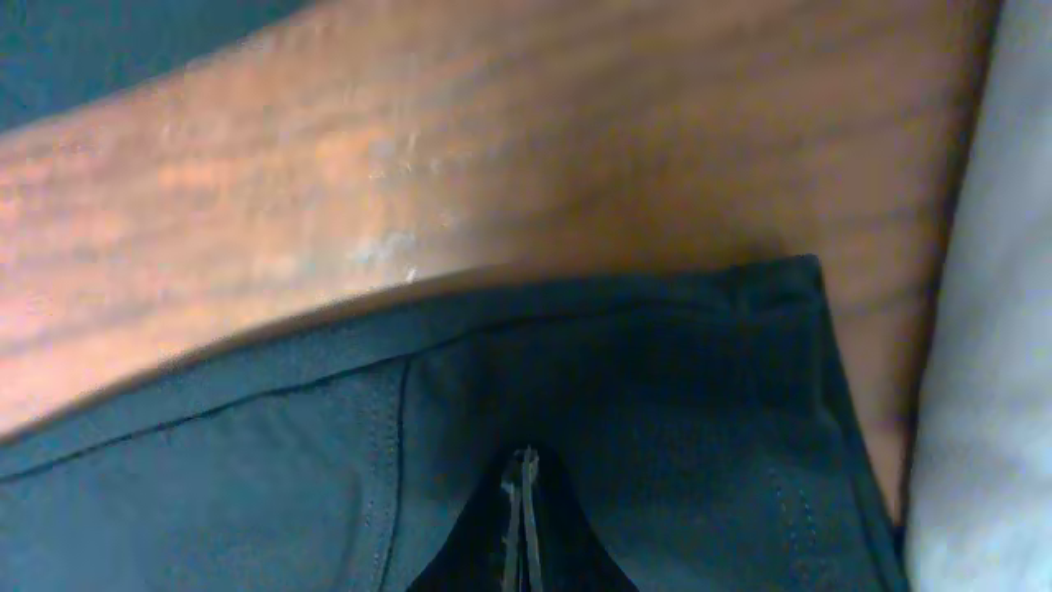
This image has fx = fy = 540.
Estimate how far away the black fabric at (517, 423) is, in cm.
10.5
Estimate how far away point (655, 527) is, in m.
0.095
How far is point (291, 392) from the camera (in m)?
0.103
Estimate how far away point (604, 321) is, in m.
0.090
